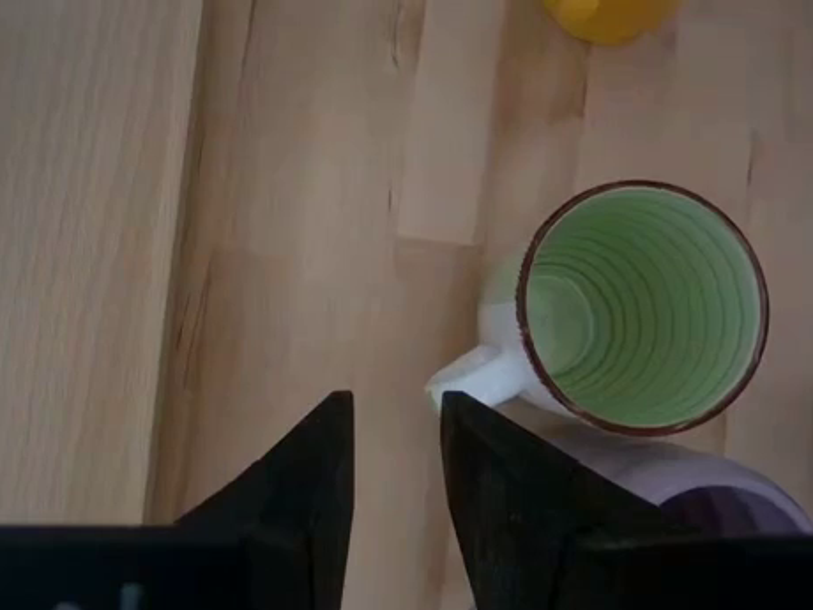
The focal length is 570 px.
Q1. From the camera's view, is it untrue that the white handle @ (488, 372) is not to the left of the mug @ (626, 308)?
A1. yes

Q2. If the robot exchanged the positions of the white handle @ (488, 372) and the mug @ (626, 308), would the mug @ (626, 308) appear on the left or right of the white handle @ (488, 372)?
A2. left

